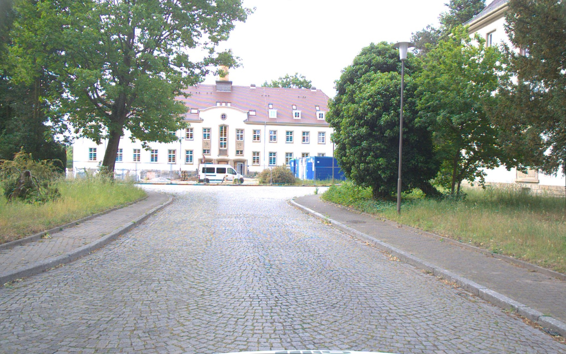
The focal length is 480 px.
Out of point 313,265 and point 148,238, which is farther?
point 148,238

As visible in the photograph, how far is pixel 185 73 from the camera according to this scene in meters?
30.3

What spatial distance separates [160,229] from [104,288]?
6968 millimetres

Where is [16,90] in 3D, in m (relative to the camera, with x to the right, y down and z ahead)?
(-16.60, -4.87, 29.16)

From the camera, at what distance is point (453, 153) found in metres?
20.8

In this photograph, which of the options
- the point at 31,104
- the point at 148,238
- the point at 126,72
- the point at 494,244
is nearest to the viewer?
the point at 494,244

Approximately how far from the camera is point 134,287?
6.55m

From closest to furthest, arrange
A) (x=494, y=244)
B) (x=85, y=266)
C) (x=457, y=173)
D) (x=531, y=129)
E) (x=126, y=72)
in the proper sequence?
(x=85, y=266) → (x=494, y=244) → (x=531, y=129) → (x=457, y=173) → (x=126, y=72)

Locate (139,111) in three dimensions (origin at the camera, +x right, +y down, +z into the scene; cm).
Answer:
(-973, -392, 3124)

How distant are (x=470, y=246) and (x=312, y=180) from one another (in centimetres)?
4451

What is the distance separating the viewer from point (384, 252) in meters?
10.3

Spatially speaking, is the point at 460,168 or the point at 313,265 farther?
the point at 460,168

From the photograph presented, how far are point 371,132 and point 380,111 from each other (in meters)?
0.94

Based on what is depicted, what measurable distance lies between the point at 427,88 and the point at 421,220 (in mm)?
5842

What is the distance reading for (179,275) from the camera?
7348 mm

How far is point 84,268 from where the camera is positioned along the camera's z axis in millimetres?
7921

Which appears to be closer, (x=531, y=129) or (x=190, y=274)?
(x=190, y=274)

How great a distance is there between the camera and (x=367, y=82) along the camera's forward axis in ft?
64.3

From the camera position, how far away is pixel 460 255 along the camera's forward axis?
30.9ft

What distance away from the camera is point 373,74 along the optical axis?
64.6 feet

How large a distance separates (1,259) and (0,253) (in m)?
0.47

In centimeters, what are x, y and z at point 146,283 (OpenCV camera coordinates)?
(-202, 149, 682)

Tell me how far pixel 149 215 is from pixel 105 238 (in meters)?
5.78
